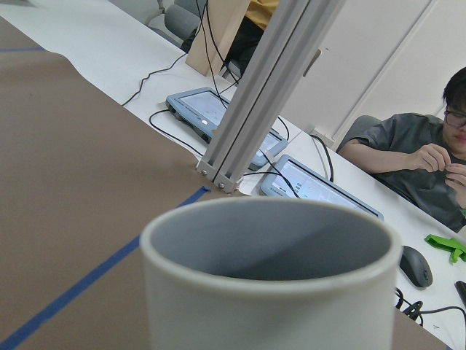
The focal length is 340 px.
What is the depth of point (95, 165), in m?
0.434
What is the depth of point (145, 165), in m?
0.476
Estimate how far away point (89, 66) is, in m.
0.851
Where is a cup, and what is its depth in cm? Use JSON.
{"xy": [248, 273], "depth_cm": 16.4}
